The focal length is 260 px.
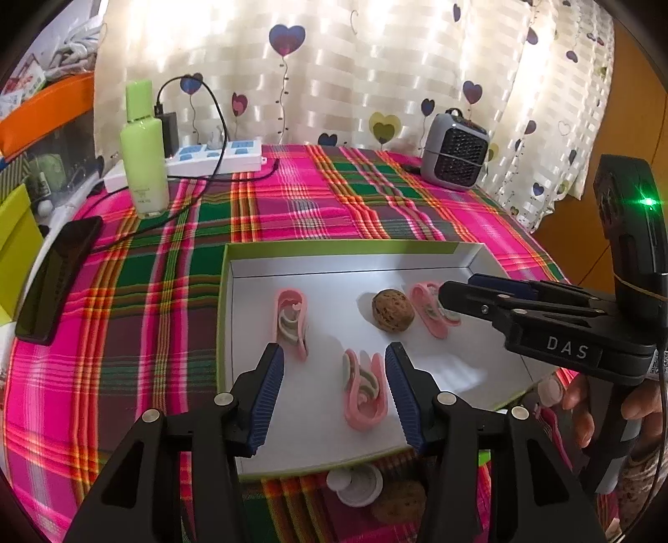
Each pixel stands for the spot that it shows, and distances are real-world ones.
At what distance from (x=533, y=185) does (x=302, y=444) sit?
1002 millimetres

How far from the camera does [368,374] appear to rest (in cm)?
14.3

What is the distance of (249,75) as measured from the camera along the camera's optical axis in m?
0.324

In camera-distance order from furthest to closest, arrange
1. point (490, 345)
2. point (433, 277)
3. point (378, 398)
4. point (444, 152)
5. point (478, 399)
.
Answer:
1. point (444, 152)
2. point (433, 277)
3. point (490, 345)
4. point (478, 399)
5. point (378, 398)

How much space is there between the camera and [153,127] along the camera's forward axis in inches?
6.71

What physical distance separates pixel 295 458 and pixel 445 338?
0.460 ft

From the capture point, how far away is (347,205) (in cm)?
29.5

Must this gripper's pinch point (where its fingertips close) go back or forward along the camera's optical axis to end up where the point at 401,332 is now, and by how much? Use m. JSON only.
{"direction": "forward", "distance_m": 0.055}

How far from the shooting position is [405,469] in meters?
0.119

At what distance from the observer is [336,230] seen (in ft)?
0.845

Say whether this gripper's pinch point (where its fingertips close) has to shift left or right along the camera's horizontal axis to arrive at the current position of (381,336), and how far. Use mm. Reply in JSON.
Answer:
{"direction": "right", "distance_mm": 34}

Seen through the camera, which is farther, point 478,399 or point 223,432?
point 478,399

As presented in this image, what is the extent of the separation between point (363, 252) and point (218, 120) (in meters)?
0.416

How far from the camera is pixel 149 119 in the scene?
0.164 meters

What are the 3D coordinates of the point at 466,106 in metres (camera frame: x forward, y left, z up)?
(0.478, -0.339, 0.455)

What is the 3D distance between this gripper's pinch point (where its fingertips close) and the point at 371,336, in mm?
55

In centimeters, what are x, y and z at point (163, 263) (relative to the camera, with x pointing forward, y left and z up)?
(19.1, 15.0, 1.8)

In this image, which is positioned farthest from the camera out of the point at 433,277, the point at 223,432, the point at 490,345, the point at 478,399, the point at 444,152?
the point at 444,152

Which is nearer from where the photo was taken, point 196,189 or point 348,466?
point 348,466

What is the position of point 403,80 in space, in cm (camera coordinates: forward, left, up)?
(39.7, -14.6, 42.4)

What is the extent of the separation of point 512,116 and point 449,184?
40.2 cm

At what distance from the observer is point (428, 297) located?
18.8cm

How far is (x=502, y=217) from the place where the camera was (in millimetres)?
388

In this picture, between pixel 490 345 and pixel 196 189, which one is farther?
pixel 196 189

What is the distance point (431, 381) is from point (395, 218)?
238mm

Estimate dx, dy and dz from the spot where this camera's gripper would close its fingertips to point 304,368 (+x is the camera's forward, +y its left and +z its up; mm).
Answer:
(24, 18, -18)

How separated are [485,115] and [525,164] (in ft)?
1.163
